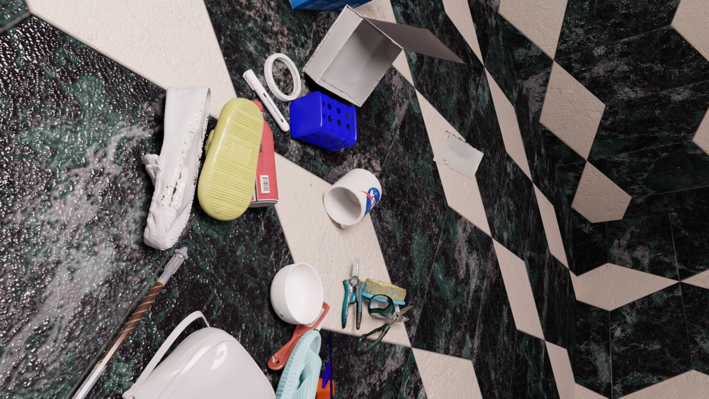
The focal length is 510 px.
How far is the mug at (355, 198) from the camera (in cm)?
106.4
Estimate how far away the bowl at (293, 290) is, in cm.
88.7
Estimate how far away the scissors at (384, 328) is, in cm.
110.2
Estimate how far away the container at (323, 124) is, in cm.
101.7
